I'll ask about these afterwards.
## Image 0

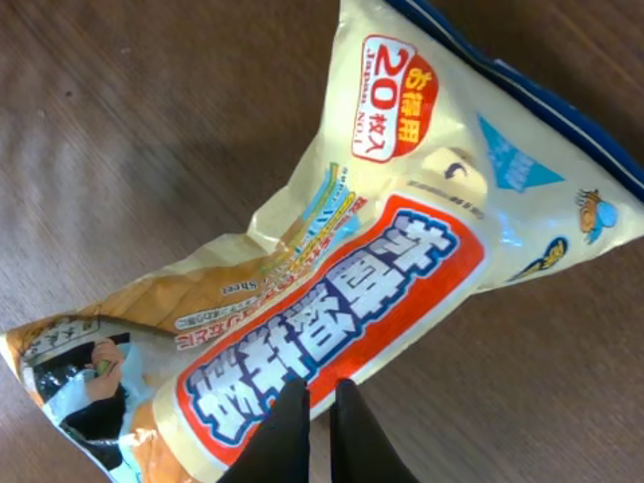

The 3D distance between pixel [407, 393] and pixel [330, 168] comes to 10.1 cm.
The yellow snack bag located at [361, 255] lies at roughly 12.6 cm from the camera.
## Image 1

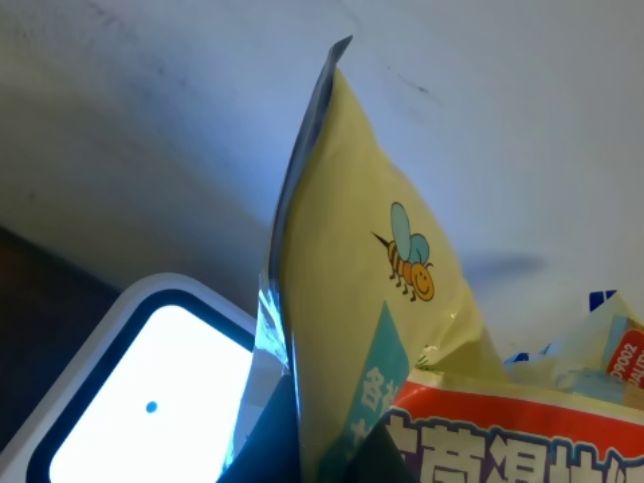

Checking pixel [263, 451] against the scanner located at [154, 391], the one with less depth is pixel [263, 451].
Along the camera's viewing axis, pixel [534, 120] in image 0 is 12.7 cm out.
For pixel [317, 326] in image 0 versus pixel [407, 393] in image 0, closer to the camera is pixel [317, 326] in image 0.
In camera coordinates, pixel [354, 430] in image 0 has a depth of 6.9 cm.
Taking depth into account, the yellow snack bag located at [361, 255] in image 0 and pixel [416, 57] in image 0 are 5.8 cm apart.
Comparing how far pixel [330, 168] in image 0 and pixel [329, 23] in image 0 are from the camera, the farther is pixel [329, 23] in image 0.
